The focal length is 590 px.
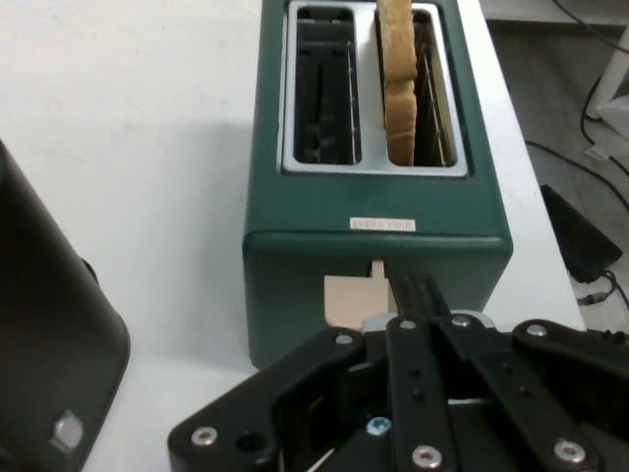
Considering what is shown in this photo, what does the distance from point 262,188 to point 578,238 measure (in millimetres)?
958

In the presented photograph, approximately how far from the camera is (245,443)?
0.362 feet

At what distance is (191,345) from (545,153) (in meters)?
1.058

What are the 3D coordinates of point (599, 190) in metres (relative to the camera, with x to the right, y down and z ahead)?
(0.573, -0.091, 1.212)

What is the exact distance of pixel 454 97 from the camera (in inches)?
12.97

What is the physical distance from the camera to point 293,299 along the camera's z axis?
0.995 ft

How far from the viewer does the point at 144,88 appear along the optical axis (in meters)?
0.573

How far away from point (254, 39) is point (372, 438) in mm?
571

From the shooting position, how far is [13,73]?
1.900 feet

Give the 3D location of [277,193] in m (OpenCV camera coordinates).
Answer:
(-0.018, -0.020, 0.280)

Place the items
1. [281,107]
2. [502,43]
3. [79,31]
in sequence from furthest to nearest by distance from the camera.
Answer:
[502,43] → [79,31] → [281,107]

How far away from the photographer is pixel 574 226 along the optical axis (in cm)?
111.1

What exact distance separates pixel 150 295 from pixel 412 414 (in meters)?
0.358

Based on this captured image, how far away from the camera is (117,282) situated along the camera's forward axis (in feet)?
1.457

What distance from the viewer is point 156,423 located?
1.254ft

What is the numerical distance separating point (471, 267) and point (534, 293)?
19.5 cm

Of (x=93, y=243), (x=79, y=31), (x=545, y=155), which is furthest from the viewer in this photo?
(x=545, y=155)

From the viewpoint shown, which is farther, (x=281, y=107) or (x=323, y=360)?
(x=281, y=107)

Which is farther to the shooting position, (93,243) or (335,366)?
(93,243)

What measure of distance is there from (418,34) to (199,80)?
0.273 meters

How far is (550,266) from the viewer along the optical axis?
461 millimetres

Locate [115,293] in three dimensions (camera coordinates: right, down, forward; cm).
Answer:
(-14.6, 4.3, 43.8)

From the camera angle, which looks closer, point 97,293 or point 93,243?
point 97,293
